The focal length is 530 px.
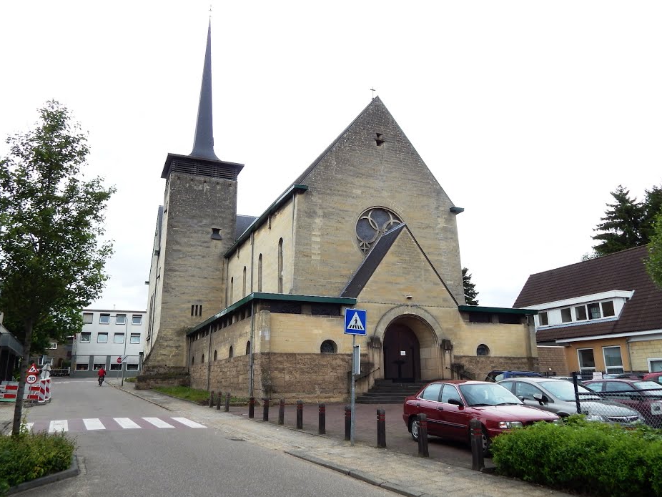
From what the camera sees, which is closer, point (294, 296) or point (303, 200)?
point (294, 296)

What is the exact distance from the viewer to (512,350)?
26918mm

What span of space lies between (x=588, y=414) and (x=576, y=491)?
12.0 feet

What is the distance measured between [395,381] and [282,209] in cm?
1136

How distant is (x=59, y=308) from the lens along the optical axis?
36.4 ft

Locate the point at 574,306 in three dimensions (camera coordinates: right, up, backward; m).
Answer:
(15.32, -3.64, -33.27)

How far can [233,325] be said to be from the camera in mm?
26131

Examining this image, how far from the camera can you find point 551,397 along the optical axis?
1224 cm

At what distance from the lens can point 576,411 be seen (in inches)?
426

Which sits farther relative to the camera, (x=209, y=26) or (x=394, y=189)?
(x=209, y=26)

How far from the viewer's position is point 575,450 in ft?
24.2

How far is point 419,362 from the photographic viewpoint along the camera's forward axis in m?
26.1

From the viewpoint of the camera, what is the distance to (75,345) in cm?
7871

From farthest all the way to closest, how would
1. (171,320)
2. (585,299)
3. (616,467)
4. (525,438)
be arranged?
1. (171,320)
2. (585,299)
3. (525,438)
4. (616,467)

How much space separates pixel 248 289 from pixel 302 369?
14117mm

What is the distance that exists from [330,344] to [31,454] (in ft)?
52.2

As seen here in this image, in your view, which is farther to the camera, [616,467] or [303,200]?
[303,200]

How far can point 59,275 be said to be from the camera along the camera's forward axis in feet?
34.8

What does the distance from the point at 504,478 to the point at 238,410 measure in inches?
514

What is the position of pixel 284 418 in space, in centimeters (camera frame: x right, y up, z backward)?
(-148, -537, -1670)

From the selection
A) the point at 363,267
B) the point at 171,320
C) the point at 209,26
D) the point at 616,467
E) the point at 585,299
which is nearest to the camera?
the point at 616,467

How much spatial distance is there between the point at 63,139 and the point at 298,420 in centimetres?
917

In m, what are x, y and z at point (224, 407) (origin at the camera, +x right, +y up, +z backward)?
(-4.18, -6.22, -20.62)
